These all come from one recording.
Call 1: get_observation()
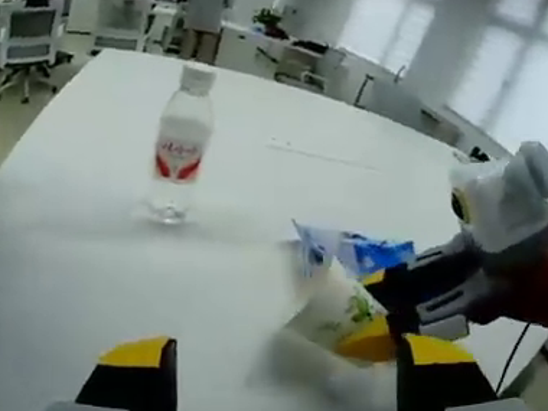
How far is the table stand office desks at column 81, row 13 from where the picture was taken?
Around 11.7 feet.

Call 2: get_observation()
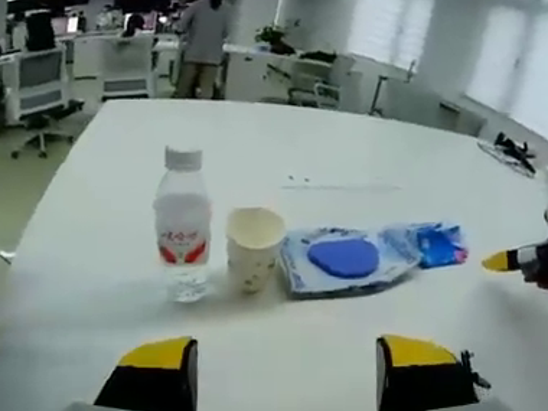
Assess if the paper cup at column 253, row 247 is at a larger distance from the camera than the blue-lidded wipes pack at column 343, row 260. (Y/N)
N.

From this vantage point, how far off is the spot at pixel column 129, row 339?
Around 0.9 feet.

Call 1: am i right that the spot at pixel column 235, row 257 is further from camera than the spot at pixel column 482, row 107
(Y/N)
N.

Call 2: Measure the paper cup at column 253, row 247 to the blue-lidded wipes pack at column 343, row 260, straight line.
Around 0.5 feet.

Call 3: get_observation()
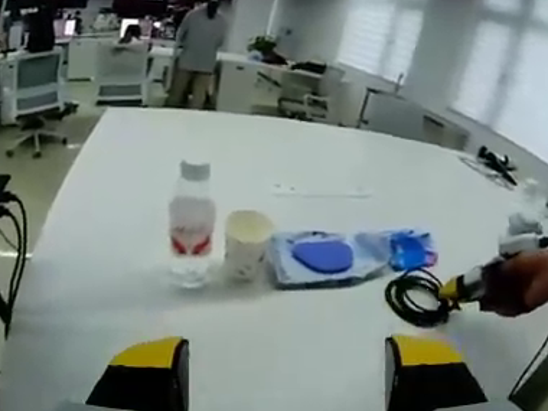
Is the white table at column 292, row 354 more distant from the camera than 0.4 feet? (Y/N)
Y.

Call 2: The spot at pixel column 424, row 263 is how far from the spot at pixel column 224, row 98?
Around 10.0 feet.

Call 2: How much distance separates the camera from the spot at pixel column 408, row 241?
Around 1.5 feet.

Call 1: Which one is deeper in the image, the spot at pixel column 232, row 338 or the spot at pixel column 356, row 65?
The spot at pixel column 356, row 65.

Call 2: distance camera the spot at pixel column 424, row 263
Around 1.5 feet.

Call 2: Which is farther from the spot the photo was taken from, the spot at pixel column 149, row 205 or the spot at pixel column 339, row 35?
The spot at pixel column 339, row 35.

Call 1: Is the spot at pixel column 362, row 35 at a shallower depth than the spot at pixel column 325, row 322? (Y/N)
N.

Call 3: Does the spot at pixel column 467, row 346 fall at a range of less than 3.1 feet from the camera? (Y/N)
Y.

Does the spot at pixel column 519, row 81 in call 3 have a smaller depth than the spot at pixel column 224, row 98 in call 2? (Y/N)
Y.

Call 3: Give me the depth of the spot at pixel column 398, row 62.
Around 10.8 feet.

